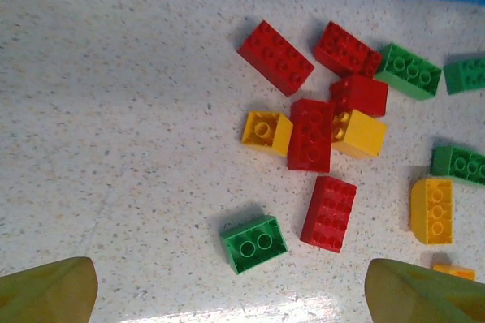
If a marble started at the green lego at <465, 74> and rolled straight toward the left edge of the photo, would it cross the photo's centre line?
yes

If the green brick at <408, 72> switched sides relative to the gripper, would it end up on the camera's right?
no

